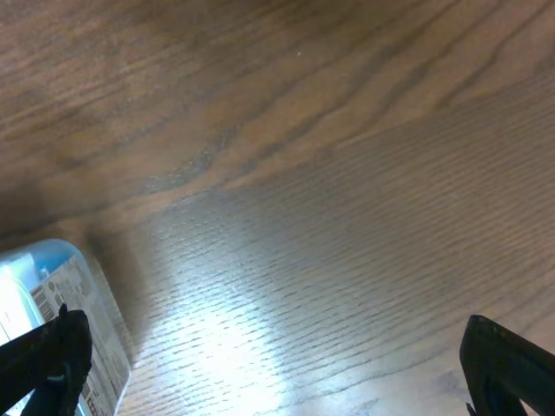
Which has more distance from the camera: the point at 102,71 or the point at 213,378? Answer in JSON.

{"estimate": "point at 213,378"}

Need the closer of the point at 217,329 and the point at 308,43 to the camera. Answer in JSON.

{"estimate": "point at 308,43"}

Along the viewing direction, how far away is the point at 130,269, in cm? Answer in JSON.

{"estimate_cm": 24}

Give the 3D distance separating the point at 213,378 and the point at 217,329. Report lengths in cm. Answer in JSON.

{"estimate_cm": 4}

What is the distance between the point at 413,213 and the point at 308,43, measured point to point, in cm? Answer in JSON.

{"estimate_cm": 13}

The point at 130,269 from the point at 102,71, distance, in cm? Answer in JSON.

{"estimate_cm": 12}

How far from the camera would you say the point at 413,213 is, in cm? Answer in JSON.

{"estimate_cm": 24}

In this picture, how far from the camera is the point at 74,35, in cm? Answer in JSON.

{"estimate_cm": 21}

